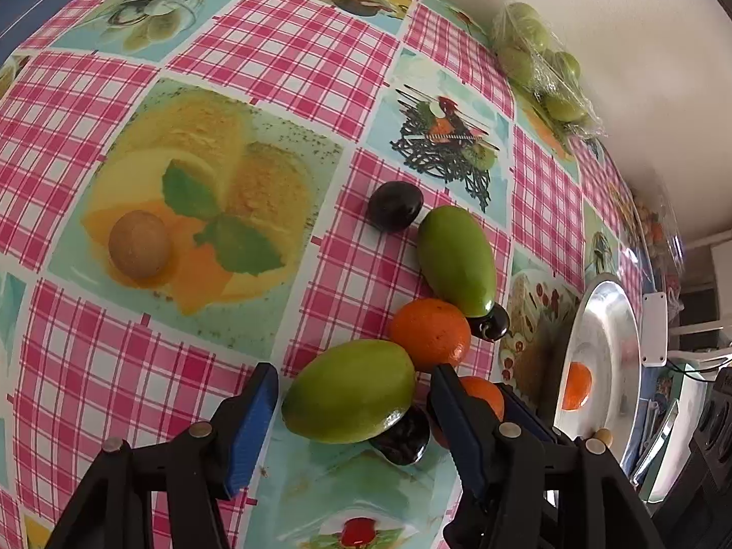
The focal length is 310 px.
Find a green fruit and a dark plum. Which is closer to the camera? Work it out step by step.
Green fruit: at (354, 390), depth ~ 10.5 cm
Dark plum: at (394, 205), depth ~ 13.8 cm
Comparison: 10.5 < 13.8
Answer: green fruit
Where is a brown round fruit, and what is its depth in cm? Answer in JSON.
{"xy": [140, 249], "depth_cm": 9.1}
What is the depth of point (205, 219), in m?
0.122
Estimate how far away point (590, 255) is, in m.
0.256
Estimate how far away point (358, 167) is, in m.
0.155
